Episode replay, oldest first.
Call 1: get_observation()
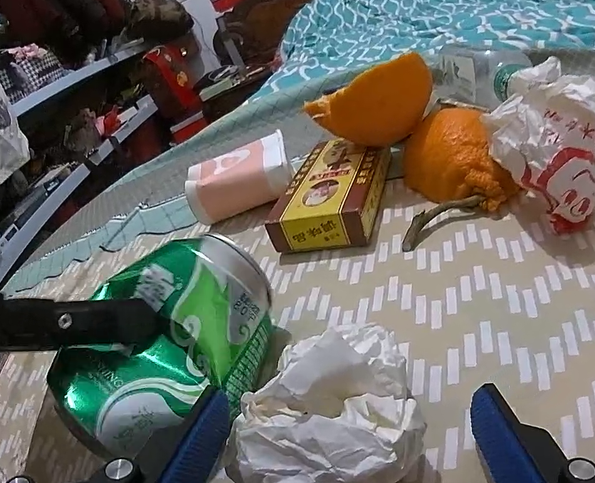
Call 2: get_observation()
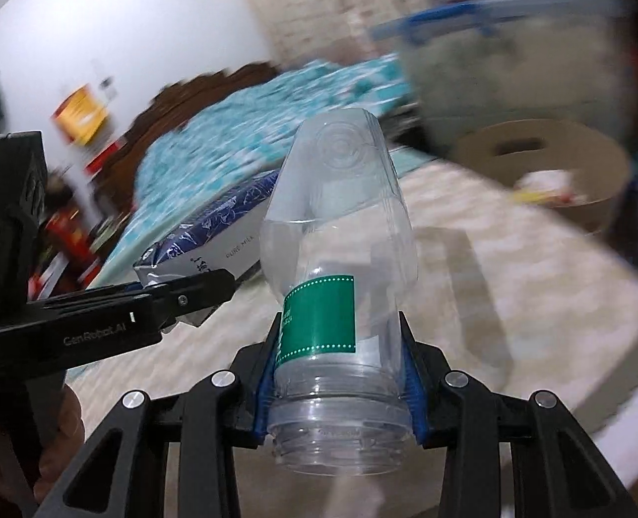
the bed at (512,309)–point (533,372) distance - 43mm
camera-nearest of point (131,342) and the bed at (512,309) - Point (131,342)
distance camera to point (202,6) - 1736mm
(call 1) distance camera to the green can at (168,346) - 150mm
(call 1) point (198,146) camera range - 670mm
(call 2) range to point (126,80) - 1749mm
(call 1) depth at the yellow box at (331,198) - 223mm
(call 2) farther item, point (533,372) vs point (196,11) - Point (196,11)
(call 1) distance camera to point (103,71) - 1695mm
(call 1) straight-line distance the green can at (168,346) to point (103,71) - 2055mm
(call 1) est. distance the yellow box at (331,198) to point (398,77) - 88mm
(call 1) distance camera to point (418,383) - 136mm
